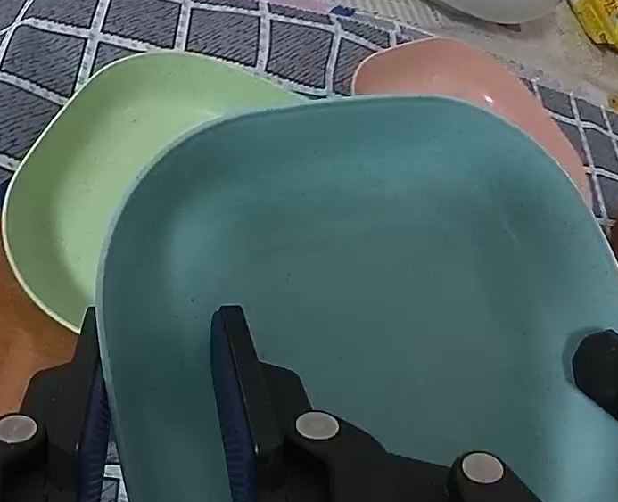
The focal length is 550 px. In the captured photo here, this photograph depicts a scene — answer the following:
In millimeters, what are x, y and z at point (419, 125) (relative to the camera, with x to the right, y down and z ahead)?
(33, -35, 154)

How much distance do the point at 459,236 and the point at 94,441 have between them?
12.1cm

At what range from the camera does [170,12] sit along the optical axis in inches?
10.20

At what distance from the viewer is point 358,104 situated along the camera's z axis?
14.3cm

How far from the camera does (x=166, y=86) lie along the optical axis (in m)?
0.236

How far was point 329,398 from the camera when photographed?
135 mm

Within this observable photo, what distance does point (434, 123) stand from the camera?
0.155 metres

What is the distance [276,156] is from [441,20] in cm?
30.0

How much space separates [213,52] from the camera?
0.846 ft

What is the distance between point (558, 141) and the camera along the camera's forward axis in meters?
0.309

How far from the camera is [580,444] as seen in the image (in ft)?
0.473

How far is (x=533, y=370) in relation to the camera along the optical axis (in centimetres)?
15.5

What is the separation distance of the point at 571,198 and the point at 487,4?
0.252m

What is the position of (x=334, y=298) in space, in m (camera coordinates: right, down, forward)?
(0.007, 0.012, 0.146)

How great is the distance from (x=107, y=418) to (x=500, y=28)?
42.2 centimetres

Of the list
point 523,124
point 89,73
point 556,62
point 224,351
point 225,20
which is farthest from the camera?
point 556,62

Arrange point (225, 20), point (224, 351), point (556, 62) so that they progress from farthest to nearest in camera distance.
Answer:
point (556, 62) > point (225, 20) > point (224, 351)

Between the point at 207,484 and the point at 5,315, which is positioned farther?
the point at 5,315

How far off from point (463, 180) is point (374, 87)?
131mm

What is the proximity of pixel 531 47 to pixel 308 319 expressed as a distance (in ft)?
1.229

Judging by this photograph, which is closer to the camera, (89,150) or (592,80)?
(89,150)

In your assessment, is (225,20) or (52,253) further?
(225,20)

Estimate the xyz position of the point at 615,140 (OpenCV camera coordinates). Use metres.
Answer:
(0.251, -0.076, 0.385)
